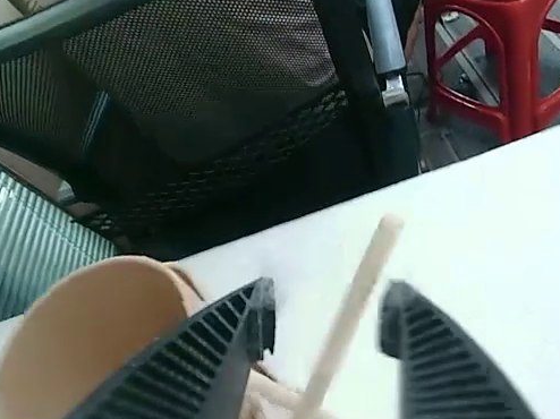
**nearer the camera? the spot at (x=197, y=367) or the spot at (x=553, y=117)
A: the spot at (x=553, y=117)
B: the spot at (x=197, y=367)**
B

**nearer the camera? the spot at (x=58, y=121) or the spot at (x=128, y=418)
A: the spot at (x=58, y=121)
B: the spot at (x=128, y=418)**
B

**nearer the camera? the spot at (x=208, y=74) or the spot at (x=471, y=311)
A: the spot at (x=208, y=74)
B: the spot at (x=471, y=311)**
B

**How far away from the viewer does the spot at (x=18, y=100) sit?
A: 67.8 cm
B: 45.5 cm**
B

**Next, the distance between the spot at (x=18, y=100) and the spot at (x=471, y=311).
A: 85.0 cm
B: 40.6 cm**
B

